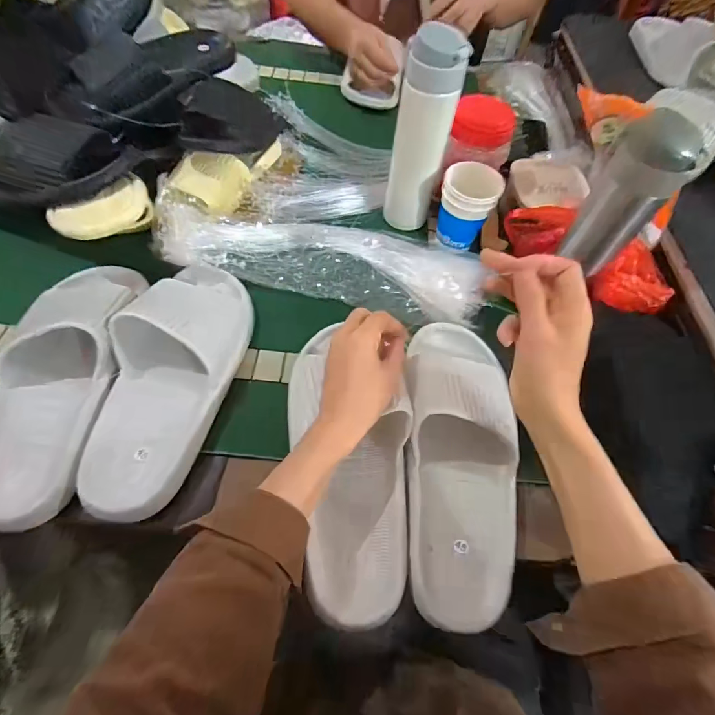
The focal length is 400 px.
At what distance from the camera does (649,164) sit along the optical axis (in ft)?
1.207

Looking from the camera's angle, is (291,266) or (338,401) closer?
(338,401)

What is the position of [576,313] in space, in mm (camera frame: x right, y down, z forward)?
(164, -33, 302)

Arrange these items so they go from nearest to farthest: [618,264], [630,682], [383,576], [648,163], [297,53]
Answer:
[630,682], [383,576], [648,163], [618,264], [297,53]

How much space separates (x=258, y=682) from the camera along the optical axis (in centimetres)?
26.2

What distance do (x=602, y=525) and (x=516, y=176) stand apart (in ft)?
1.587

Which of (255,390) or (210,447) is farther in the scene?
(255,390)

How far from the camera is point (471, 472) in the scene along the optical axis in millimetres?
389

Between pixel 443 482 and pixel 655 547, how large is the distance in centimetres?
16.8

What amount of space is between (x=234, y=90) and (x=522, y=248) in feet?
1.480

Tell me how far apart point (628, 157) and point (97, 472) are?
560 millimetres

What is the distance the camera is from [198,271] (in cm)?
49.3

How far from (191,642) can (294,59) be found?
3.968 feet

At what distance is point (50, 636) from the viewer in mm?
497

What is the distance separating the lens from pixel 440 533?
0.367 meters

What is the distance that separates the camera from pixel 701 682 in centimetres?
22.6

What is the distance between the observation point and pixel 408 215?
0.568 m

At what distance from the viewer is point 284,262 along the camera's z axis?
0.521m

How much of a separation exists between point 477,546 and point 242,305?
350 mm

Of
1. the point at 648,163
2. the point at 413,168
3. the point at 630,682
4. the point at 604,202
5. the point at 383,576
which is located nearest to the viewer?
the point at 630,682

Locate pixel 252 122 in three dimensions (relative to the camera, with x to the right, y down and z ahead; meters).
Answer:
(-0.150, -0.335, 0.575)

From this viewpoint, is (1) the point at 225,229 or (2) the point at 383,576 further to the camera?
(1) the point at 225,229

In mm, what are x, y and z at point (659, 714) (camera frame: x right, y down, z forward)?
(176, 209, 235)
